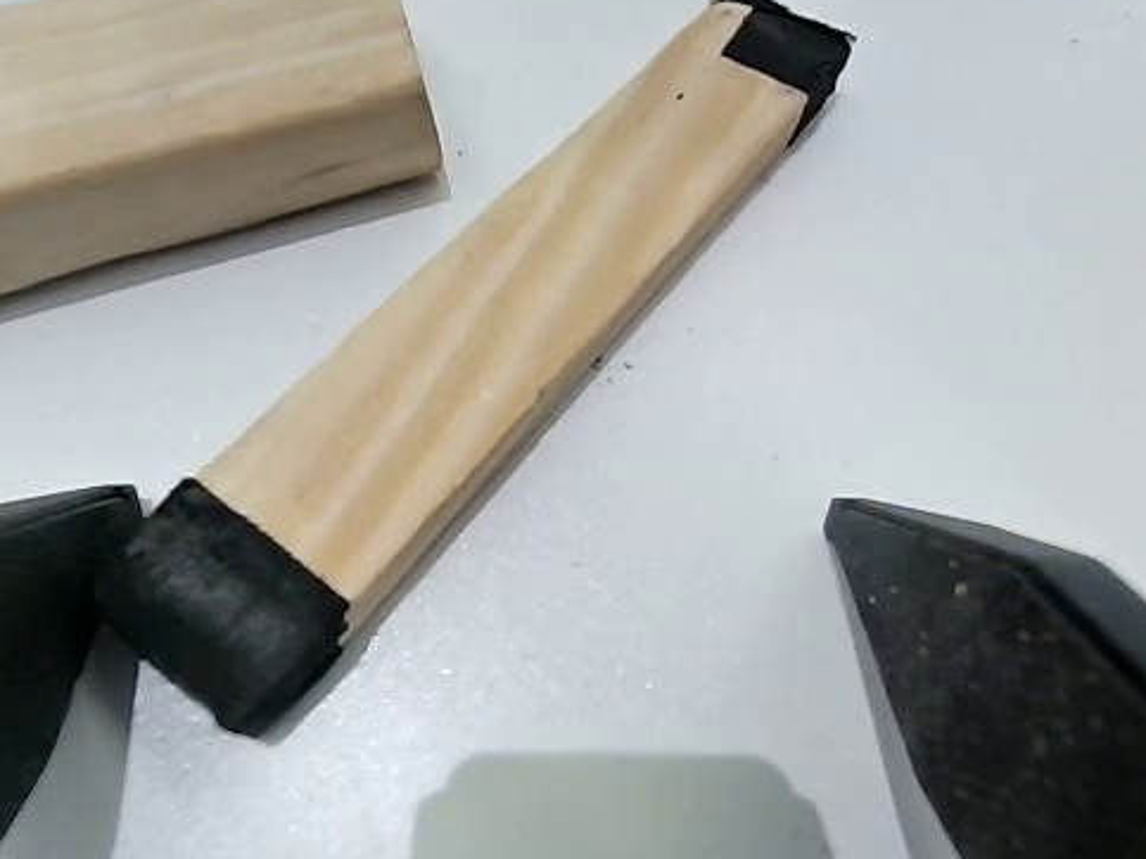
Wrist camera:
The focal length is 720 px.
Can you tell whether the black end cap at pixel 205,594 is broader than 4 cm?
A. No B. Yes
A.
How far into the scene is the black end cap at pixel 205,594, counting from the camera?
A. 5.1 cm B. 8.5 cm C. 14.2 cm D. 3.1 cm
B.
